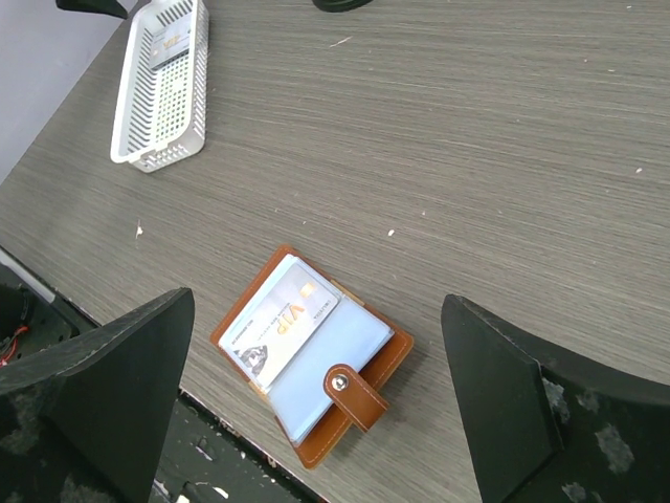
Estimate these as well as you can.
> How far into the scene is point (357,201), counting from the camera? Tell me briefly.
Its depth is about 384 mm.
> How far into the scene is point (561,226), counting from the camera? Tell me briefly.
Its depth is about 312 mm.
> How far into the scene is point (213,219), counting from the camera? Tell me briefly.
Its depth is about 438 mm.
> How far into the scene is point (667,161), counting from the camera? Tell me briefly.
Its depth is about 304 mm.
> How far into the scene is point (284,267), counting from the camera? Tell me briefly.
Its depth is about 370 mm.
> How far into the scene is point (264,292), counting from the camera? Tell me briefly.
Its depth is about 367 mm.
